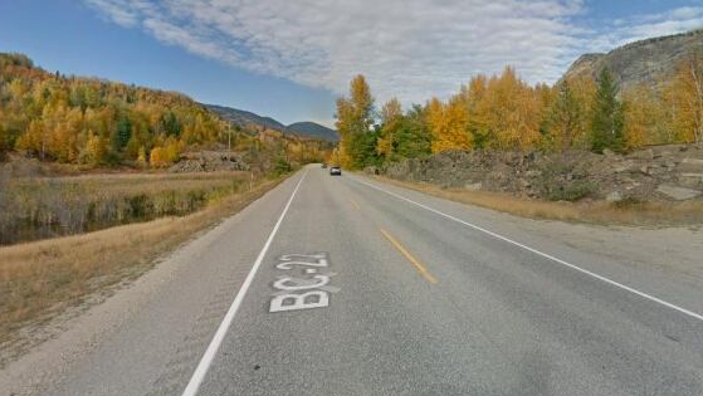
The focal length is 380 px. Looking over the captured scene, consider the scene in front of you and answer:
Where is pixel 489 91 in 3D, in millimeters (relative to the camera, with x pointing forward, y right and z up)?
(46148, 17680, 13658)

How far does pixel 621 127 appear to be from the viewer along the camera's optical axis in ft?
123

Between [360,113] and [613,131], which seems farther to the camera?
[360,113]

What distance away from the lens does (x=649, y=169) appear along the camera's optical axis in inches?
729

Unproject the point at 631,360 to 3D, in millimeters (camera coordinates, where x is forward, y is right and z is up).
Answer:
(3754, 2919, -1680)

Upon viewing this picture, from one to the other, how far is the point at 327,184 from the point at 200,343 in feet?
104

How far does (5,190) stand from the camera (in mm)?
22654

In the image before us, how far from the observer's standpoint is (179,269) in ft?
28.7

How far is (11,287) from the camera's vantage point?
8.14 m

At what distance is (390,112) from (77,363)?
2080 inches

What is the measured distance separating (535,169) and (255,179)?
38458 millimetres

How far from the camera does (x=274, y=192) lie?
1209 inches

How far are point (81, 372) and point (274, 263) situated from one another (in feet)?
14.6

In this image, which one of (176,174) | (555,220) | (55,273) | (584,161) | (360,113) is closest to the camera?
(55,273)

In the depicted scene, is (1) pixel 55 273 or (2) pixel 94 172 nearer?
(1) pixel 55 273

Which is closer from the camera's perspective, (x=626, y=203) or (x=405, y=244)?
(x=405, y=244)

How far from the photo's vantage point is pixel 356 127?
191ft

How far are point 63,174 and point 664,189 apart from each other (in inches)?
3666

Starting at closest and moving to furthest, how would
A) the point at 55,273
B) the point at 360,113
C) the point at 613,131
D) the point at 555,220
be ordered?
the point at 55,273, the point at 555,220, the point at 613,131, the point at 360,113

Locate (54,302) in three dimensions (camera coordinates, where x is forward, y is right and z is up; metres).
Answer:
(6.95, -4.70, -1.64)

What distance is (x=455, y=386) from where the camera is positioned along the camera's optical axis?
138 inches

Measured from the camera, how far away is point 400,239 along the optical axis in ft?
35.0

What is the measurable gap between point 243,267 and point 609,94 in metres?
41.4
